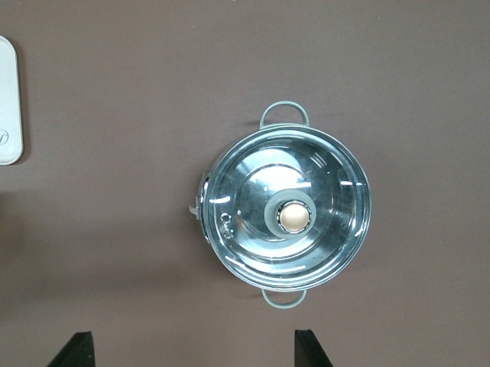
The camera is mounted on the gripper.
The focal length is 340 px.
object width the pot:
9.5in
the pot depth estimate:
17.2in
